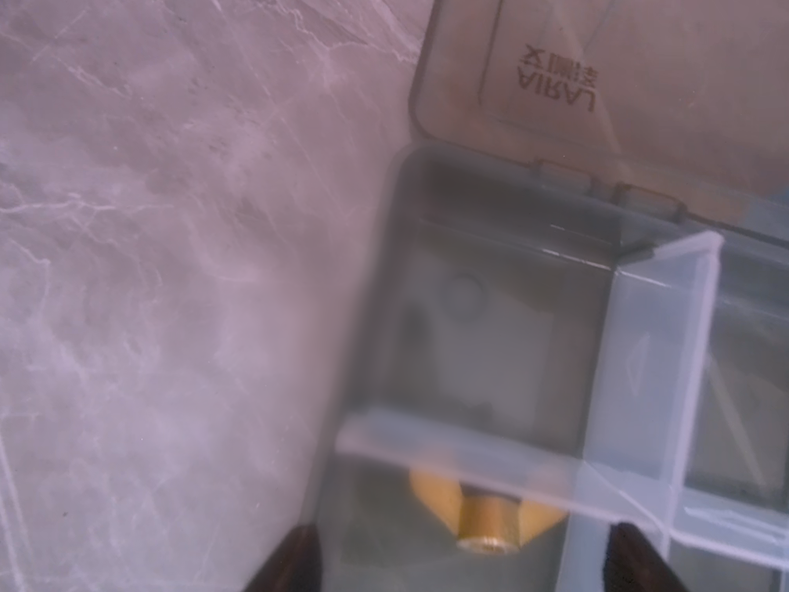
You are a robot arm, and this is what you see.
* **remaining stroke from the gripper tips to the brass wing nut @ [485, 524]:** 1.4 inches.
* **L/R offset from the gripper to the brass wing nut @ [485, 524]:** Right 0.3 inches.
